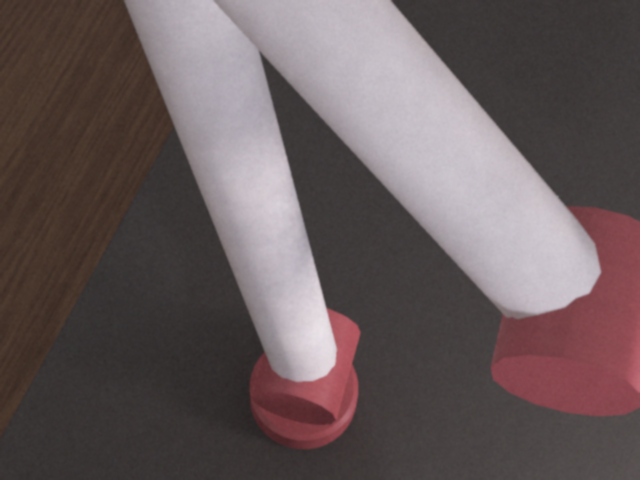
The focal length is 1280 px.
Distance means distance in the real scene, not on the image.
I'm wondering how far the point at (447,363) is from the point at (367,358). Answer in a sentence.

The straight-line distance between the point at (367,358) and the point at (447,363) is 6.9 centimetres.

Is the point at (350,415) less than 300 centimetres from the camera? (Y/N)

Y

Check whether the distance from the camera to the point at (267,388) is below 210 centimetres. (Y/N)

Y

